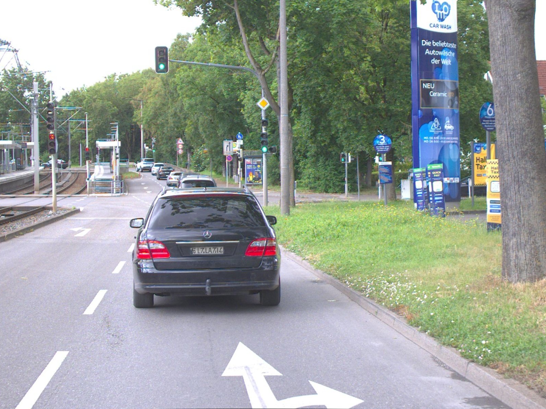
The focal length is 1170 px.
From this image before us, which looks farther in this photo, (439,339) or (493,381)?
(439,339)

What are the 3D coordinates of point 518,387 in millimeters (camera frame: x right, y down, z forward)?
(1727, 1275, 8240)

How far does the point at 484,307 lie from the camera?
1191 centimetres

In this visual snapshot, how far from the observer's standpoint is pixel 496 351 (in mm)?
9333

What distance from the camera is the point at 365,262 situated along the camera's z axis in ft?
59.3

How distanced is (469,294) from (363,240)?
10.1 metres

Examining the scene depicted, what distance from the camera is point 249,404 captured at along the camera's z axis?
8.22 meters

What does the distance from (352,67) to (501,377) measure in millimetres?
42813

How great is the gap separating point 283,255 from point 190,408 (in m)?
5.01

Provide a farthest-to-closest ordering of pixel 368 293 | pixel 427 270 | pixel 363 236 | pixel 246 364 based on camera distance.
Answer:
pixel 363 236 > pixel 427 270 > pixel 368 293 > pixel 246 364

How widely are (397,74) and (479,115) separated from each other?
386 cm

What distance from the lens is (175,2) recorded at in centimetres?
4514

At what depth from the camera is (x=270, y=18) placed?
43.5 metres

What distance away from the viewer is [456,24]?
40714 mm

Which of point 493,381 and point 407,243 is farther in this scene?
point 407,243

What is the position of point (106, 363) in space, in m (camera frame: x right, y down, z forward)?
(-1.43, 1.36, 9.99)

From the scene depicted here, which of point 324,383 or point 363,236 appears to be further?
point 363,236

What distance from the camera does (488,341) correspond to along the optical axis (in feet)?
32.4

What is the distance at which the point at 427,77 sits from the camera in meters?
40.2

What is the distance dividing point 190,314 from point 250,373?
4.16 metres

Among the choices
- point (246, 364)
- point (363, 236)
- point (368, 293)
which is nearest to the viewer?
point (246, 364)

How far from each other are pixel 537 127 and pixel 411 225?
11304 millimetres

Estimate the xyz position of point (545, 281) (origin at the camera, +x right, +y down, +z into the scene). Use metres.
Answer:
(2.95, 0.82, 12.71)
